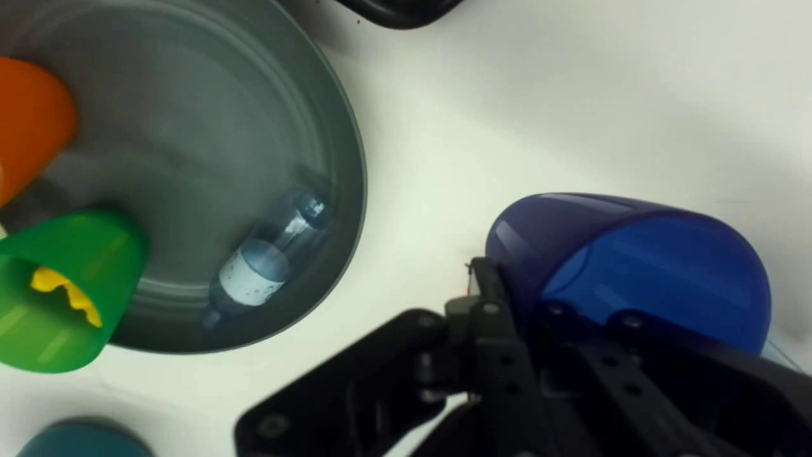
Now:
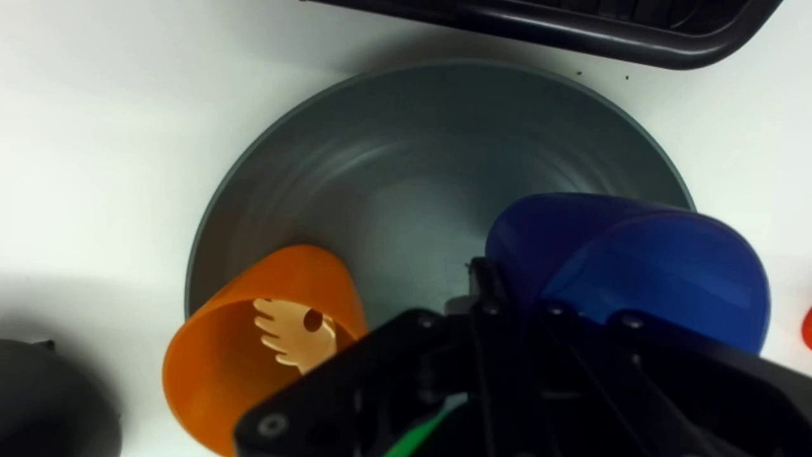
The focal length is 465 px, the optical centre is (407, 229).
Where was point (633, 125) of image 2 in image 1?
[316, 50]
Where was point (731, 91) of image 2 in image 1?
[444, 65]
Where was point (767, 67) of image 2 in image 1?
[476, 56]
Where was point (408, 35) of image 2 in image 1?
out of view
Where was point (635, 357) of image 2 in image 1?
on the gripper
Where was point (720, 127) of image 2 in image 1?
[431, 93]
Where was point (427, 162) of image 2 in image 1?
[165, 26]
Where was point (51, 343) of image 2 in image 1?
out of view
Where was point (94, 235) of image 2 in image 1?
out of view
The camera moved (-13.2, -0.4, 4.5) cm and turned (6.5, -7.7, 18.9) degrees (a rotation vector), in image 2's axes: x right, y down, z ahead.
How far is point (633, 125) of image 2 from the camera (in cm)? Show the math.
Same point in image 1: (316, 50)
Lens distortion: small
Without the rotation = (316, 50) rotated by (-6.5, 7.7, -18.9) degrees = (339, 137)
Shift in x = 339 - 633 = -294 px
Pixels from centre = 339 - 407 = -68 px
Depth = (focal length × move right - pixels from centre × move ahead) / shift = (465 × (-13.2) - (-68) × 4.5) / (-294) = (-6138 - (-306)) / (-294) = -5832 / (-294) = 19.8 cm
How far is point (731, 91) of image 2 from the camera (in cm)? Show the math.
Same point in image 1: (444, 65)
Lens distortion: small
Without the rotation = (444, 65) rotated by (-6.5, 7.7, -18.9) degrees = (459, 107)
Shift in x = 459 - 731 = -272 px
Pixels from centre = 459 - 407 = 52 px
Depth = (focal length × move right - pixels from centre × move ahead) / shift = (465 × (-13.2) - 52 × 4.5) / (-272) = (-6138 - 234) / (-272) = -6372 / (-272) = 23.4 cm
